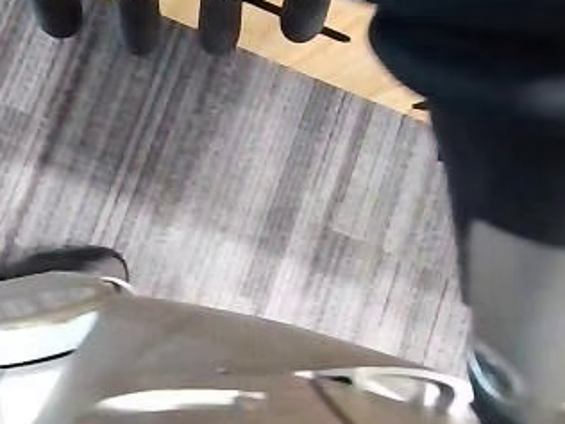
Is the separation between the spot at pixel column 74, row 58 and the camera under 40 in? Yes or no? Yes.
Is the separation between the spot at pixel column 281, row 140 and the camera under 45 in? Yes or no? Yes.
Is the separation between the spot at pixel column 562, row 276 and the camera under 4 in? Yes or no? Yes.
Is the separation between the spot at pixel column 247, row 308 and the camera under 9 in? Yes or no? No.
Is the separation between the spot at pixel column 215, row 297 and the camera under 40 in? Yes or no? Yes.
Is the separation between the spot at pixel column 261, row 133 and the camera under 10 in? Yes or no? No.
